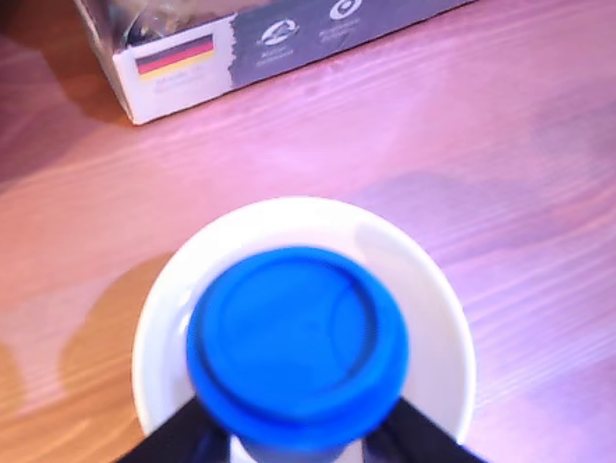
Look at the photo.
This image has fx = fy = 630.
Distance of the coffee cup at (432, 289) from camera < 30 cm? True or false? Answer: true
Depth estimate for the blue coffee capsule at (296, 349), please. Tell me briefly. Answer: It's about 9.7 cm away.
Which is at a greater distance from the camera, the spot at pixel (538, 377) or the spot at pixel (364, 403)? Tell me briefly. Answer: The spot at pixel (538, 377).
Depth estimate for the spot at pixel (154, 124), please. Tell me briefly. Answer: 24.6 cm, roughly.
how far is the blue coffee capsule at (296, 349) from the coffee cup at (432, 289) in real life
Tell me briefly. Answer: Roughly 7.5 cm.
